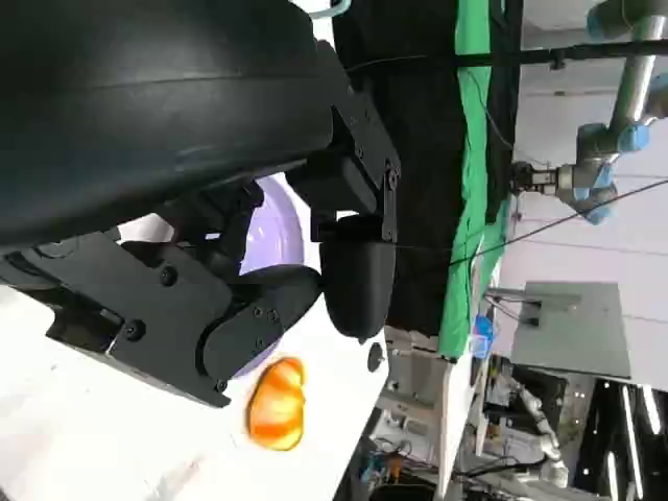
In this image, the depth of pixel (x=425, y=382) is roughly 265.7 cm.
In this image, the depth of pixel (x=642, y=258) is roughly 172.0 cm.
In this image, the depth of pixel (x=504, y=38) is roughly 105.1 cm.
In this image, the depth of pixel (x=453, y=296) is roughly 101.4 cm.
In this image, the depth of pixel (x=400, y=31) is roughly 79.4 cm.
